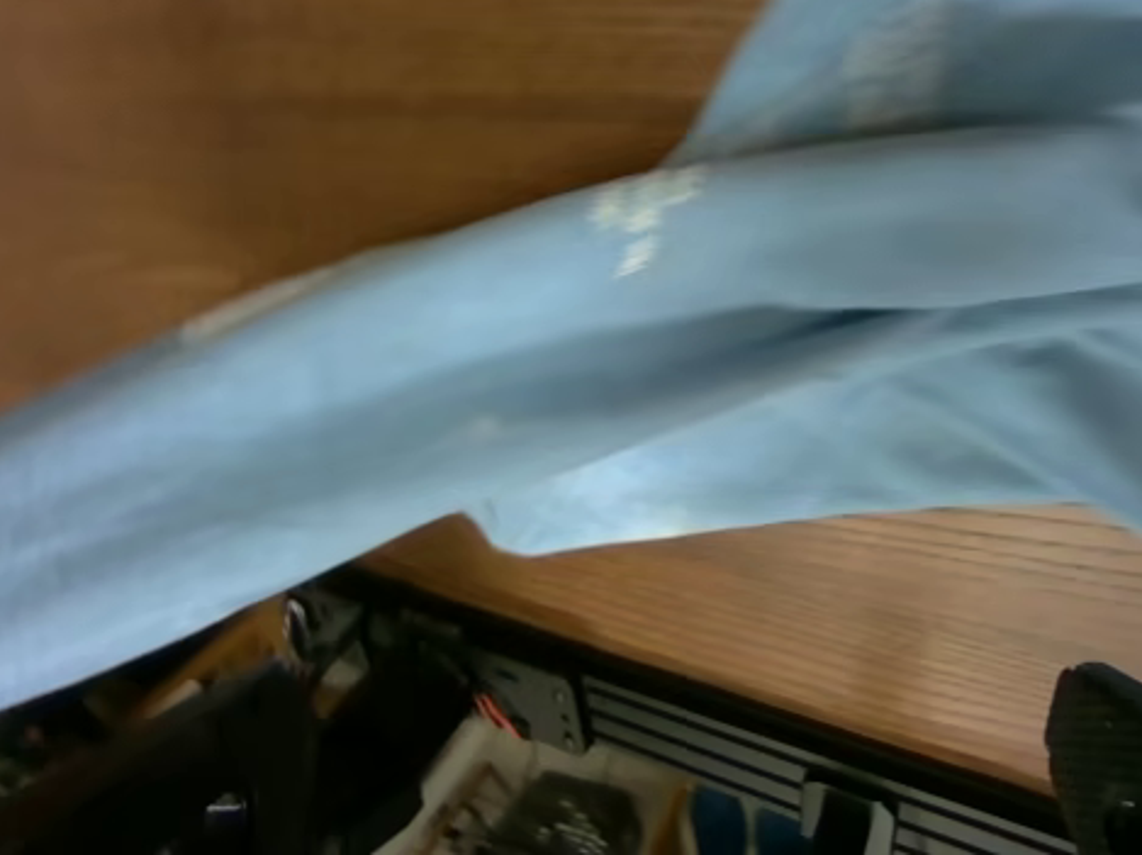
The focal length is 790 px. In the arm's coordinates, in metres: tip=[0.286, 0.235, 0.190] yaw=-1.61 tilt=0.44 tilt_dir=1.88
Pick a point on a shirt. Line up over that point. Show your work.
Shirt: at (885, 295)
Spot straight below the gripper: (931, 229)
Gap right in the picture ≈ -0.010 m
Gap up in the picture ≈ -0.022 m
Picture right, in the arm's axes = (cos(yaw), sin(yaw)) = (cos(-1.61), sin(-1.61)) = (-0.039, -0.999)
Picture up, in the arm's axes = (-sin(yaw), cos(yaw)) = (0.999, -0.039)
Move = gap right × picture right + gap up × picture up = -0.010 × (-0.039, -0.999) + (-0.022) × (0.999, -0.039) = (-0.022, 0.011) m
Goal = tip + move = (0.286, 0.235) + (-0.022, 0.011) = (0.264, 0.246) m
Distance to move = √((-0.022)² + 0.011²) = 0.025 m
Already lined up (within 0.02 m)? 0.025 ≥ 0.02, so no
